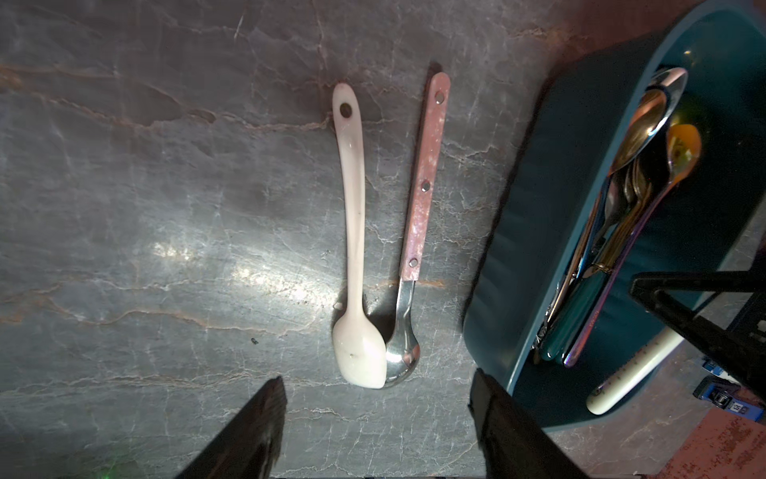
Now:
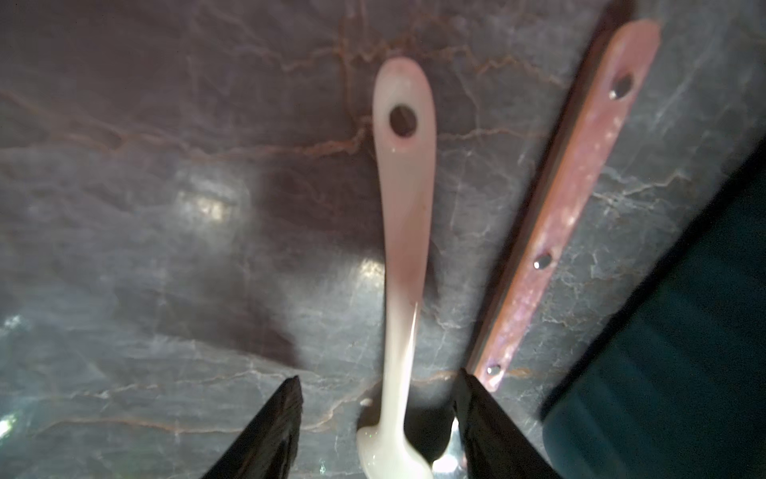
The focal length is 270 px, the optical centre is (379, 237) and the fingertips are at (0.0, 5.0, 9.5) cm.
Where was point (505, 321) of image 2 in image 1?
[412, 225]
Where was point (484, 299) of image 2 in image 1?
[404, 221]
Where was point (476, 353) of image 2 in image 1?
[403, 261]
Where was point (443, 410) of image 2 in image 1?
[392, 317]
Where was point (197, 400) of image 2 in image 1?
[225, 296]
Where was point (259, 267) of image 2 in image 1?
[274, 192]
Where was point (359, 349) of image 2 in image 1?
[332, 257]
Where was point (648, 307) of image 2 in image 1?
[498, 225]
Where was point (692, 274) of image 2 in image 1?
[511, 198]
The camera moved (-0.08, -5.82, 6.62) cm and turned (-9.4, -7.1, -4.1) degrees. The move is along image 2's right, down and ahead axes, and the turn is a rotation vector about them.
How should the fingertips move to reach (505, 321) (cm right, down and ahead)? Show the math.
In image 1: (412, 225)
Lens distortion: small
With the camera's turn undone = (412, 225) rotated by (9.4, 7.1, 4.1) degrees = (450, 183)
Disparity in y = 183 − 321 = -138 px
Pixels from centre = 183 − 237 = -54 px
Depth = (focal length × move down − pixels from centre × move ahead) ÷ disparity = (270 × (-5.82) − (-54) × 6.62) ÷ (-138) = (-1571.4 − (-357.48)) ÷ (-138) = -1213.92 ÷ (-138) = 8.8 cm
Right of the camera ≈ 4.1 cm
Down from the camera ≈ 2.5 cm
From the fingertips = (right, down, depth) − fingertips = (4.1, 2.5, 8.8) − (0.0, 5.0, 9.5) = (4.1, -2.5, -0.7) cm
Would the fingertips close on that exact spot? no
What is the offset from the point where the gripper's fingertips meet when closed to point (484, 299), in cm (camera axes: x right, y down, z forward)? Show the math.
In image 1: (404, 221)
Lens distortion: small
With the camera's turn undone = (404, 221) rotated by (9.4, 7.1, 4.1) degrees = (442, 178)
Disparity in y = 178 − 299 = -121 px
Pixels from centre = 178 − 237 = -59 px
Depth = (focal length × move down − pixels from centre × move ahead) ÷ disparity = (270 × (-5.82) − (-59) × 6.62) ÷ (-121) = (-1571.4 − (-390.58)) ÷ (-121) = -1180.82 ÷ (-121) = 9.8 cm
Right of the camera = (x − centre x) × depth ÷ focal length = (484 − 379) × 9.8 ÷ 270 = 3.8 cm
Down from the camera = (y − centre y) × depth ÷ focal length = (299 − 237) × 9.8 ÷ 270 = 2.3 cm
From the fingertips = (right, down, depth) − fingertips = (3.8, 2.3, 9.8) − (0.0, 5.0, 9.5) = (3.8, -2.7, 0.3) cm
Would the fingertips close on that exact spot? no
